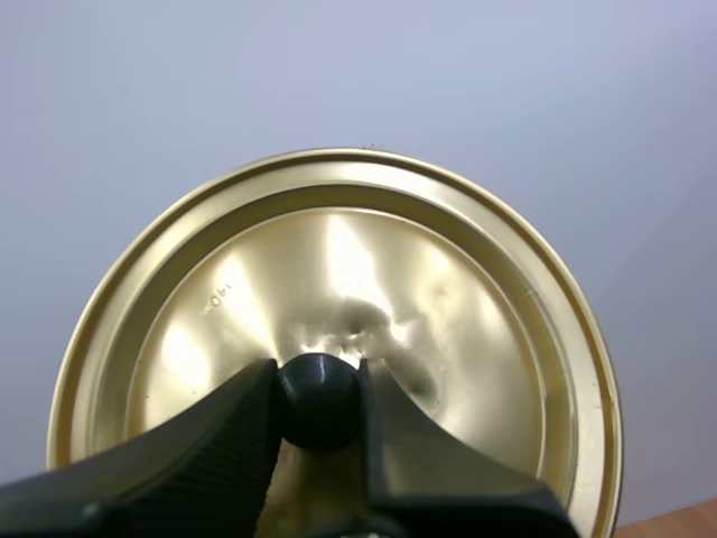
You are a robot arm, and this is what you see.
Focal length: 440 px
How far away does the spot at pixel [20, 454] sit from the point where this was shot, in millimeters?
It's 487 mm away.
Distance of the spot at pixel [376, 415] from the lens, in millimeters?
That's 85 mm.
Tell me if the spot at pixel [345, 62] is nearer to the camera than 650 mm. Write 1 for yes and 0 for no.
1
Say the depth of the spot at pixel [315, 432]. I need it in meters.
0.117 m or so.
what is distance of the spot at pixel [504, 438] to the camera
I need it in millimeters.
It's roughly 138 mm from the lens.
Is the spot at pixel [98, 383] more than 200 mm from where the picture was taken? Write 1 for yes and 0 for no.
0
